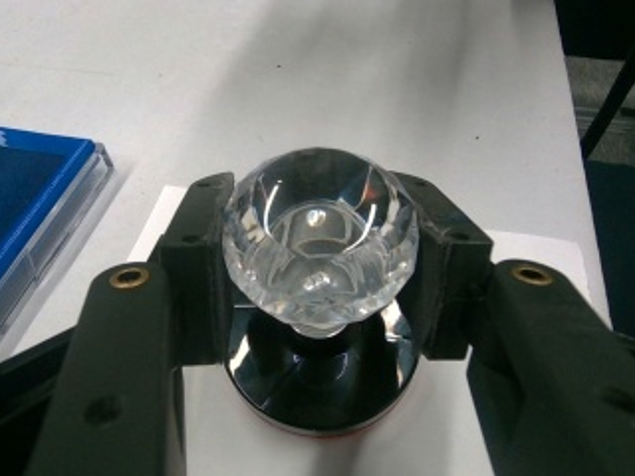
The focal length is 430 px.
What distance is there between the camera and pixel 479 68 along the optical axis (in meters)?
0.206

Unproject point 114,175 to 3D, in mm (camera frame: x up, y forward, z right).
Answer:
(25, 167, -82)

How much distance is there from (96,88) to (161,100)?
3.7cm

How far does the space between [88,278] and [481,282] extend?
122 millimetres

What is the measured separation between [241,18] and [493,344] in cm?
22.5

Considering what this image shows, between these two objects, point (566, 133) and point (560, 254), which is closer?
point (560, 254)

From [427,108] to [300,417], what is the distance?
143mm

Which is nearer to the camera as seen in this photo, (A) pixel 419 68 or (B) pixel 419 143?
(B) pixel 419 143

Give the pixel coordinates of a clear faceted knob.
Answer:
(318, 231)

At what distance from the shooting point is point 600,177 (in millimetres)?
277

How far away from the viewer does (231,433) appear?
11.2 cm

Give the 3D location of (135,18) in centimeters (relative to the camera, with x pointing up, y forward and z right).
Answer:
(12.6, 23.9, -10.4)

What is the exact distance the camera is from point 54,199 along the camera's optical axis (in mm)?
142

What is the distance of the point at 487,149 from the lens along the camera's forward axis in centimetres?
17.4

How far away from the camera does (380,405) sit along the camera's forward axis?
9.9 cm

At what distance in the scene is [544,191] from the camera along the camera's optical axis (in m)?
0.162

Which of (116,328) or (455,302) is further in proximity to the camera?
(455,302)

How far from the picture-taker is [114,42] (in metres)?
0.224
